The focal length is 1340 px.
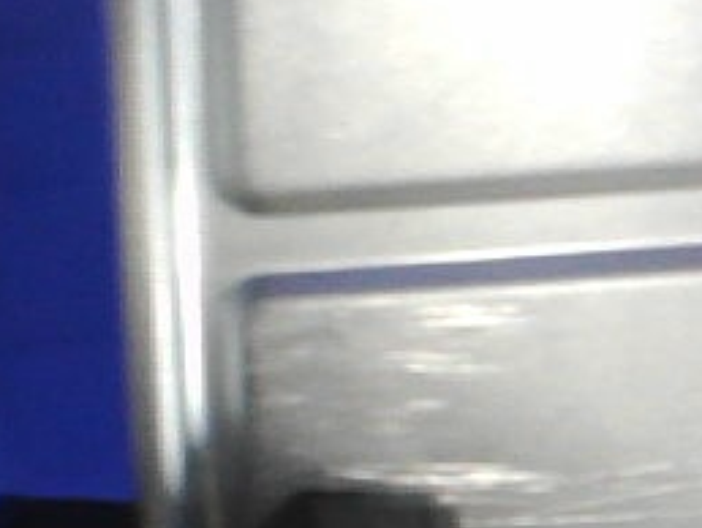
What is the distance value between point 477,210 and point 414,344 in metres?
0.012

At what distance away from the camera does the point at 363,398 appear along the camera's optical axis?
0.116 meters

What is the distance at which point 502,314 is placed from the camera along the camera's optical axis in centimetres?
11.8

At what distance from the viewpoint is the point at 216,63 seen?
0.362 ft

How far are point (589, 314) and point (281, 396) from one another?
0.027 metres

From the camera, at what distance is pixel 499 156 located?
118 millimetres

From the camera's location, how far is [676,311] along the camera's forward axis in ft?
0.390

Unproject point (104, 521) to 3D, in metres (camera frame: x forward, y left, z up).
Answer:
(0.106, 0.019, -0.020)

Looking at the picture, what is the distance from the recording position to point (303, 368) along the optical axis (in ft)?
0.378

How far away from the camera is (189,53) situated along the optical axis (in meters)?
0.108

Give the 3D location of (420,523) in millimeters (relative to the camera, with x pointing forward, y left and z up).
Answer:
(106, -5, -20)

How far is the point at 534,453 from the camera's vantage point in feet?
0.392

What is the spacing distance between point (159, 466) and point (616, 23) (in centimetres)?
5.3

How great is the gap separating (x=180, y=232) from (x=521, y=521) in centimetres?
4.0

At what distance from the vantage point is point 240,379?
0.114m

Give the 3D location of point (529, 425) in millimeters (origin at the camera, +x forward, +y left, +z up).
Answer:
(119, -15, -14)
